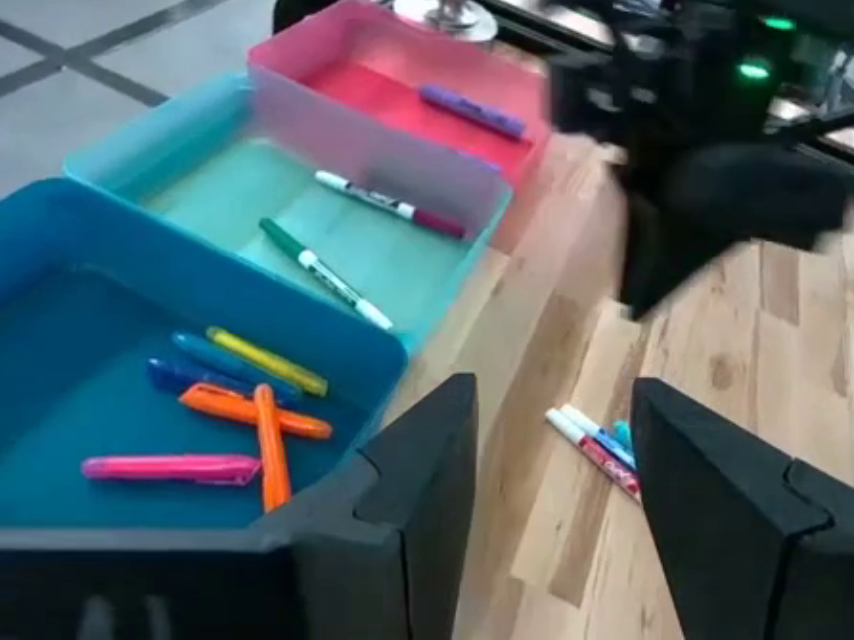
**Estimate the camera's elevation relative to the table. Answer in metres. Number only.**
0.36

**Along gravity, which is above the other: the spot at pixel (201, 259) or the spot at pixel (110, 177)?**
spot at pixel (201, 259)

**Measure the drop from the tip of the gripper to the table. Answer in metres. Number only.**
0.27

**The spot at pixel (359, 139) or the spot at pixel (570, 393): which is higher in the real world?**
spot at pixel (359, 139)

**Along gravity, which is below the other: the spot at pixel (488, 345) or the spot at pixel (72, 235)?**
spot at pixel (488, 345)

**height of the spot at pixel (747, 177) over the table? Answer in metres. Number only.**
0.24

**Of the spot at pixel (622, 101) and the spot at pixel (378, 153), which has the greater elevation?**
spot at pixel (622, 101)

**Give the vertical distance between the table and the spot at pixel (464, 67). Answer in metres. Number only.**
0.04

